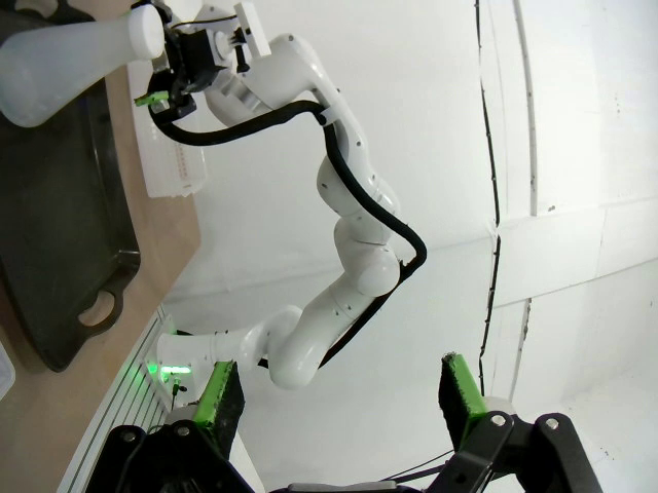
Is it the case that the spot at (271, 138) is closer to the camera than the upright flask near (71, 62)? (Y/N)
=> N
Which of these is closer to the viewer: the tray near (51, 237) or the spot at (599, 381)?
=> the tray near (51, 237)
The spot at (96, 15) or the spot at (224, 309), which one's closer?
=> the spot at (96, 15)
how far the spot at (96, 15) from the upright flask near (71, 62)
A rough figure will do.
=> around 13 inches
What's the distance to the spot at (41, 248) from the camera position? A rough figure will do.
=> around 12 inches
